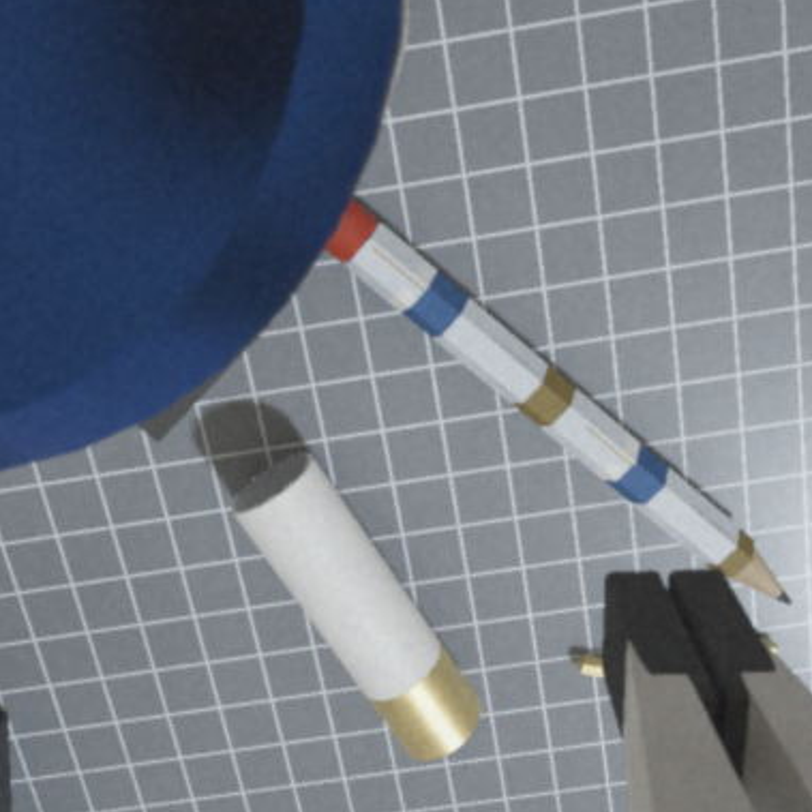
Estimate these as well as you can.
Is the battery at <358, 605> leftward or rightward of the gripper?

left

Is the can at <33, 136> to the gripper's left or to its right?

left

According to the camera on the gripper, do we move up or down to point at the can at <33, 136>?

up

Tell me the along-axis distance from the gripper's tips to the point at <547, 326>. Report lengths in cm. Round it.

8 centimeters

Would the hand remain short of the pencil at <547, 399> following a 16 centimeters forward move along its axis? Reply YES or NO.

NO

